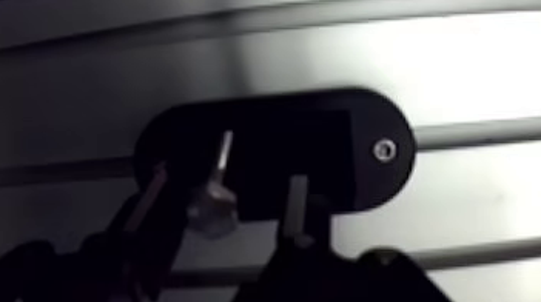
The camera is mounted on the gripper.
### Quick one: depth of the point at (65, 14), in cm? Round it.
22 cm.

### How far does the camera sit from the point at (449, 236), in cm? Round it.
22 cm.

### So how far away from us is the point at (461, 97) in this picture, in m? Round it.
0.21 m.

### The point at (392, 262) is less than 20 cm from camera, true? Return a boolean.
True

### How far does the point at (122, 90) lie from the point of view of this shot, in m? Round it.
0.22 m.

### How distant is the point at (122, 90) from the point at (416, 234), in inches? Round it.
5 in.

